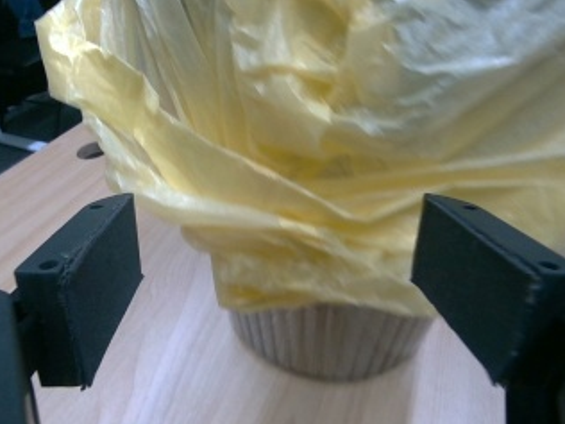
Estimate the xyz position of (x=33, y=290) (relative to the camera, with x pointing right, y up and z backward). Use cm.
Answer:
(-4.3, -1.3, -6.2)

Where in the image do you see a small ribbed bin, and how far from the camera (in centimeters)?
(328,340), 25.2 centimeters

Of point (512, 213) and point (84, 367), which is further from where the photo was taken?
point (512, 213)

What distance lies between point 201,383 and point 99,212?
22.9 cm

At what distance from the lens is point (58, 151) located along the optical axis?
0.534 meters

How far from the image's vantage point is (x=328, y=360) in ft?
0.879

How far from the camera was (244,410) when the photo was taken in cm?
26.3

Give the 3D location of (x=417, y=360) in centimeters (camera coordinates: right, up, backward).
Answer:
(9.8, -10.9, -29.3)

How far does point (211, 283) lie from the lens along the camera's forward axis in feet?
1.136

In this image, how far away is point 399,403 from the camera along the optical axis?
270 millimetres

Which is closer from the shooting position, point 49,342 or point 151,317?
point 49,342

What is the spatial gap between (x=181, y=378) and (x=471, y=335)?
0.800ft

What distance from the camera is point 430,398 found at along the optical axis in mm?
273

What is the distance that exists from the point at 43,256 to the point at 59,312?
11 millimetres

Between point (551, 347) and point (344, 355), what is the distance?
202 millimetres

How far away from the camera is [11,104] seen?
2.045 metres

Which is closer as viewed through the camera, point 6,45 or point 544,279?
point 544,279

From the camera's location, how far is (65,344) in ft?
0.216
